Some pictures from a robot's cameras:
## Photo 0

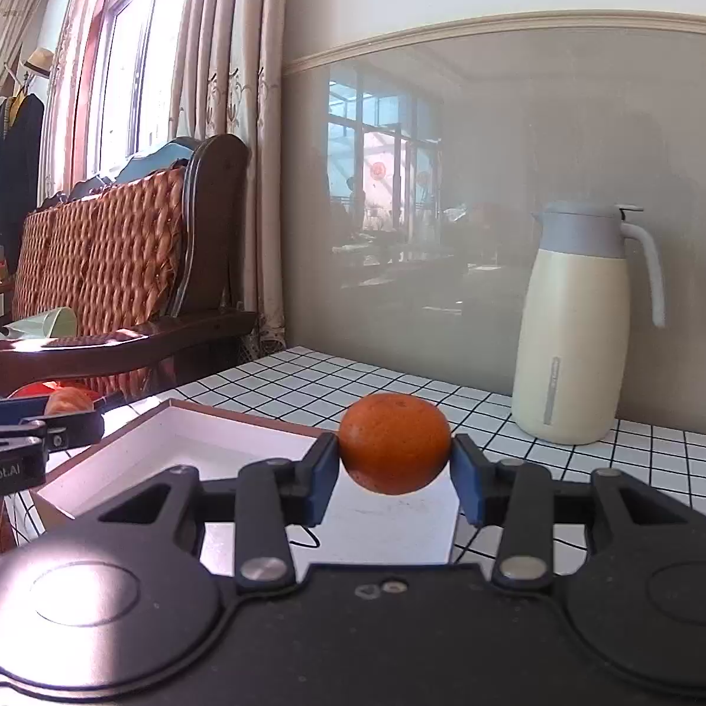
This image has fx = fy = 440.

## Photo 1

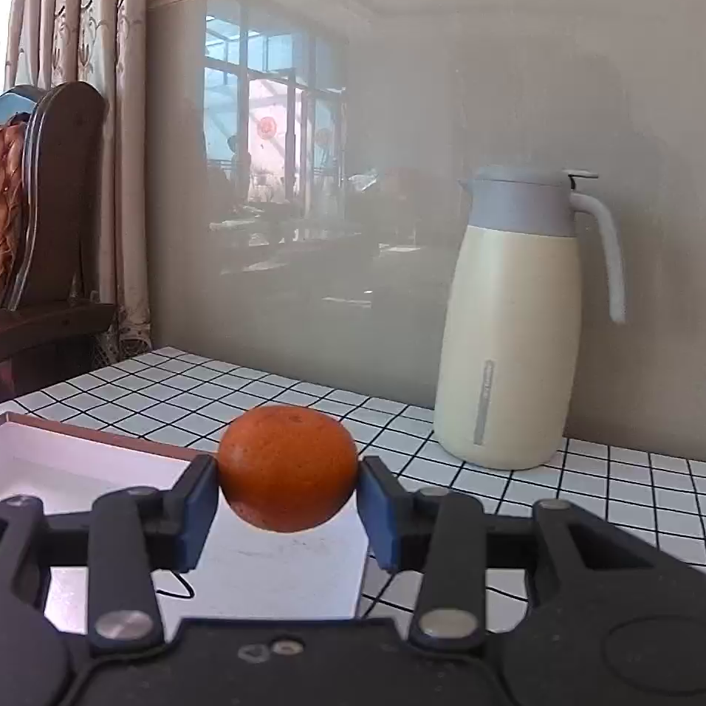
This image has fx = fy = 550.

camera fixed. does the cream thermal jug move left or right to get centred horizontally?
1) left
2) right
1)

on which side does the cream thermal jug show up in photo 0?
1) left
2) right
2)

